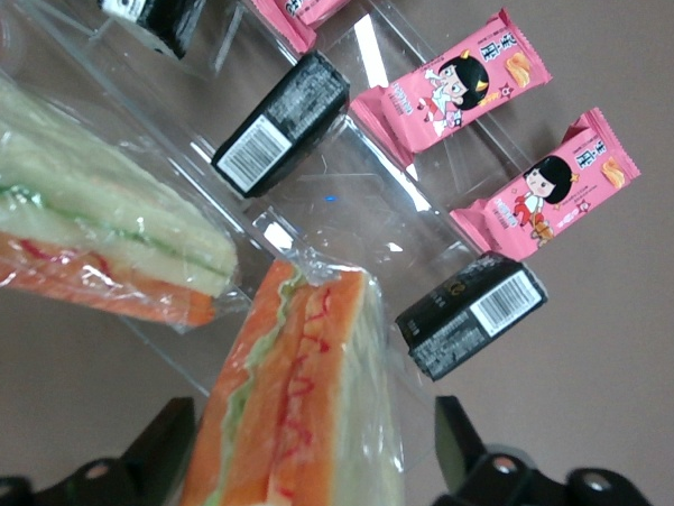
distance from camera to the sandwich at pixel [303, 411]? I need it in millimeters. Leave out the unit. 128
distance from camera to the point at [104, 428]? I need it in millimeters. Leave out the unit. 371
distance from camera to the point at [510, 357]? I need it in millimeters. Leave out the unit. 370
